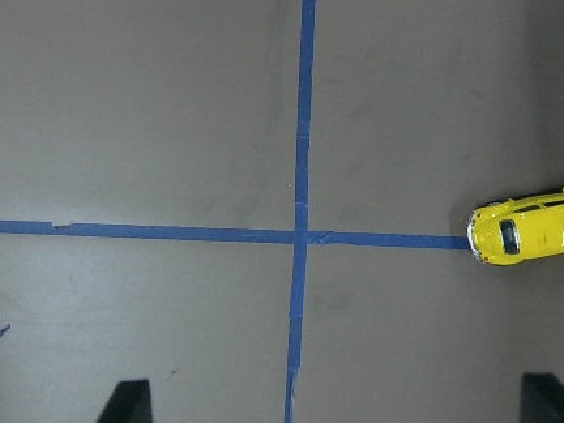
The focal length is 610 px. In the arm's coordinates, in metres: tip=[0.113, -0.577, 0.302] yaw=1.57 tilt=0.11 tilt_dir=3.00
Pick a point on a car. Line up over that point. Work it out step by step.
Car: pixel (538, 226)
Spot straight below the gripper: (298, 244)
Offset right in the image ≈ 0.172 m
Offset up in the image ≈ 0.013 m
Image right, in the arm's axes = (cos(yaw), sin(yaw)) = (cos(1.57), sin(1.57)) = (0.001, 1.000)
Image up, in the arm's axes = (-sin(yaw), cos(yaw)) = (-1.000, 0.001)
Move = offset right * image right + offset up * image up = 0.172 * (0.001, 1.000) + 0.013 * (-1.000, 0.001) = (-0.013, 0.172) m
Target = tip + move = (0.113, -0.577) + (-0.013, 0.172) = (0.100, -0.405) m
Length of the move = sqrt((-0.013)^2 + 0.172^2) = 0.172 m
Lined up before the move (within 0.02 m)? 0.172 >= 0.02, so no
